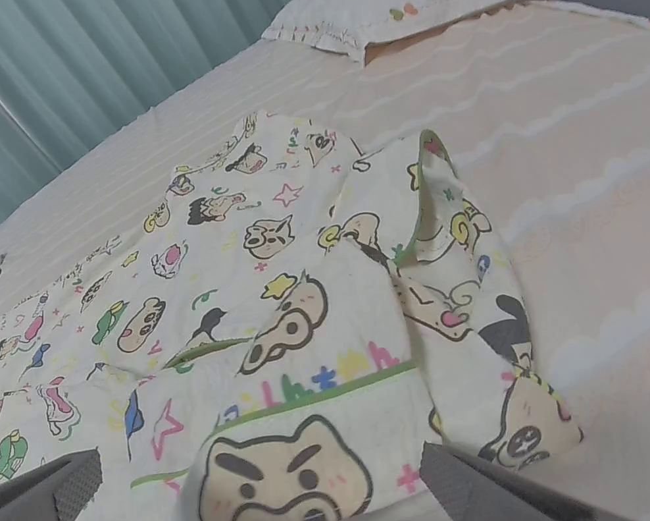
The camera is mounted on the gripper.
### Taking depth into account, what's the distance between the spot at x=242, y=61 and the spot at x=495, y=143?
93.6 cm

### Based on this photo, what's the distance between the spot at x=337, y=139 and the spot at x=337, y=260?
18.1 cm

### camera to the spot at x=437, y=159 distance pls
21.6 cm

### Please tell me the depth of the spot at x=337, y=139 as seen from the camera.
28.5 cm

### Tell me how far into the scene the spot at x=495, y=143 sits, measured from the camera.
24.4 cm

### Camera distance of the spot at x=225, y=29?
133.5 cm

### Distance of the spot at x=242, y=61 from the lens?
93.6 cm

